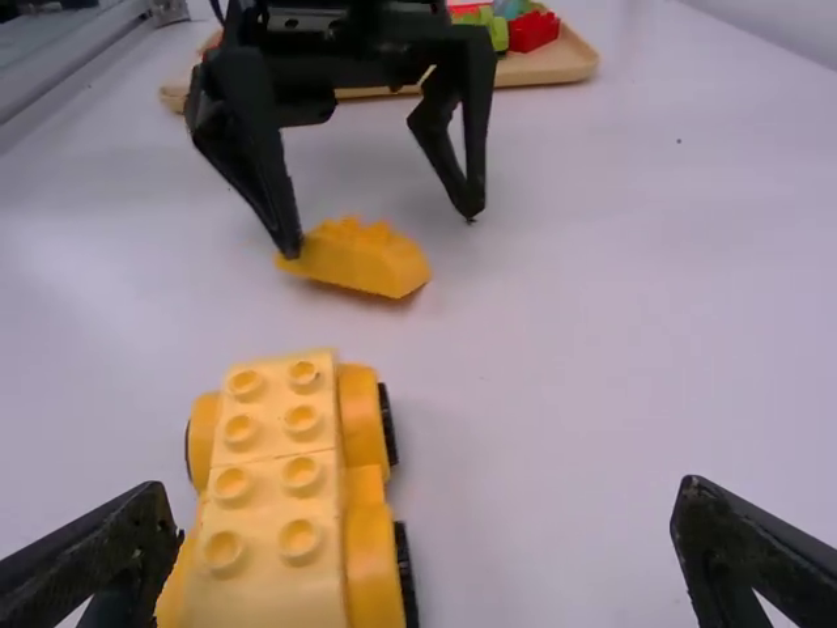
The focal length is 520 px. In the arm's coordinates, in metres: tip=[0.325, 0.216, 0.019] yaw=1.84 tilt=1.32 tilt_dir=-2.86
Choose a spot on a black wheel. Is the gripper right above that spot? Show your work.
Black wheel: at (406, 568)
Going straight down, the gripper lands at: (431, 590)
Offset right in the image ≈ -0.006 m
Offset up in the image ≈ 0.003 m
Image right, in the arm's axes = (cos(yaw), sin(yaw)) = (cos(1.84), sin(1.84)) = (-0.266, 0.964)
Image up, in the arm's axes = (-sin(yaw), cos(yaw)) = (-0.964, -0.266)
Move = offset right × image right + offset up × image up = -0.006 × (-0.266, 0.964) + 0.003 × (-0.964, -0.266) = (-0.001, -0.007) m
New position = tip + move = (0.325, 0.216) + (-0.001, -0.007) = (0.324, 0.209) m
Length of the move = √((-0.001)² + (-0.007)²) = 0.007 m
Lined up (within 0.02 m)? 0.007 < 0.02, so yes
